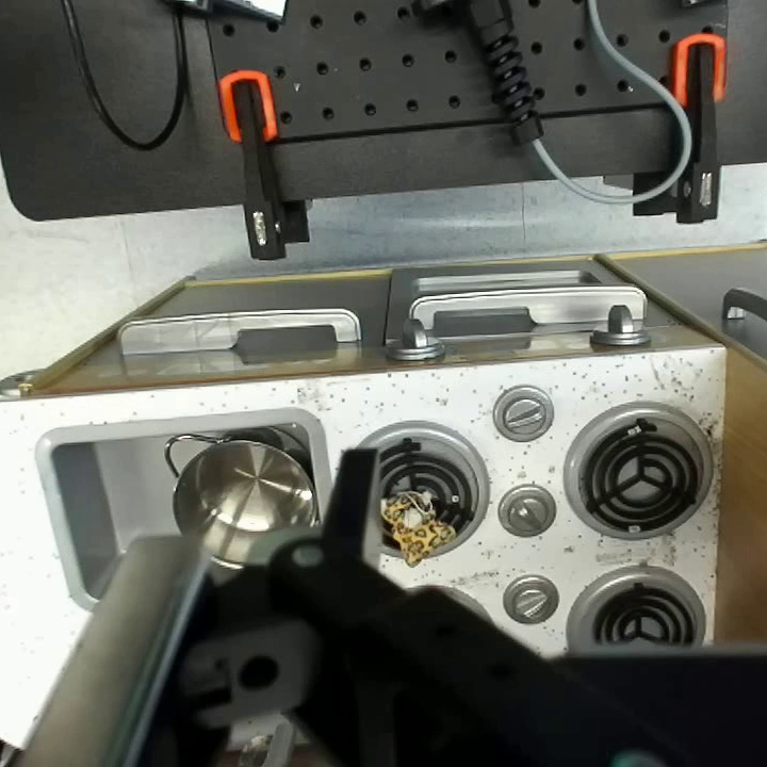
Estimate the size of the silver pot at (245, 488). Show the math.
Actual size ≈ 12.8 cm
Edge pixels: (174, 506), (313, 484)
Apparent size = √((313 − 174)² + (506 − 484)²) = 141 px
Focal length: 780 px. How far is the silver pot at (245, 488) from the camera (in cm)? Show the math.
Distance from the camera = focal length × actual size ÷ apparent size = 780 × 12.8 ÷ 141 = 70.8 cm
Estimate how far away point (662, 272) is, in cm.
100.3
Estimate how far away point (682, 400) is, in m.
0.663
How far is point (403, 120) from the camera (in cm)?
47.7
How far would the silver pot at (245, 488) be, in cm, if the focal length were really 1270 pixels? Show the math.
Distance from the camera = focal length × actual size ÷ apparent size = 1270 × 12.8 ÷ 141 = 115.3 cm
